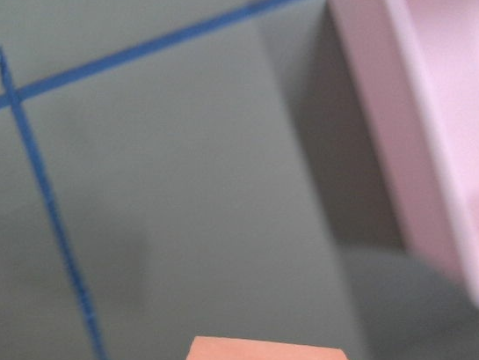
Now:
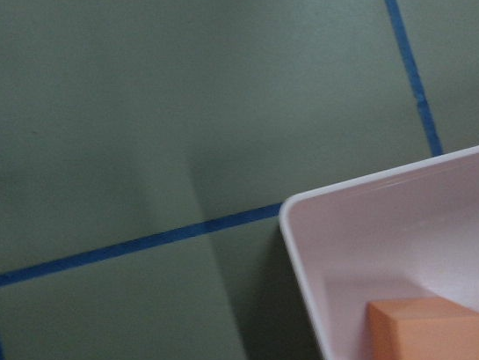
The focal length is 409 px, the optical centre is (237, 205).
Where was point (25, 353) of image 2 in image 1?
[63, 163]
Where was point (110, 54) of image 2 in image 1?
out of view
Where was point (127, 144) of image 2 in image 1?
out of view
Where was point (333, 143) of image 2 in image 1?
out of view
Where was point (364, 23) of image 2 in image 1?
out of view
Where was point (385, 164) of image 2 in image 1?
out of view
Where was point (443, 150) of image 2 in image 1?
out of view
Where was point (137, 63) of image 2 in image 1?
out of view
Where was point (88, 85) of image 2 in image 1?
out of view
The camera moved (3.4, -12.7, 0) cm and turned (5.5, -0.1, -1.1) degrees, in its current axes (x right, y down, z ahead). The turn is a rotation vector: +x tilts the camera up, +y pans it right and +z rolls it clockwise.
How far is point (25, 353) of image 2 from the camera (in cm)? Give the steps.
In image 1: (63, 163)
Lens distortion: small
Corrected for the turn = (63, 163) rotated by (-5.5, 0.1, 1.1) degrees = (65, 199)
Shift in y = 199 - 353 = -154 px
Pixels from centre = 199 - 205 = -6 px
Depth = (focal length * move down - pixels from centre * move ahead) / shift = (409 * (-12.7) - (-6) * 0) / (-154) = (-5194.3 - 0) / (-154) = -5194.3 / (-154) = 33.7 cm
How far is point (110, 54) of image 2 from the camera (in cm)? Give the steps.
In image 1: out of view, so can't triangulate
Depth by eye ≈ 34.9 cm
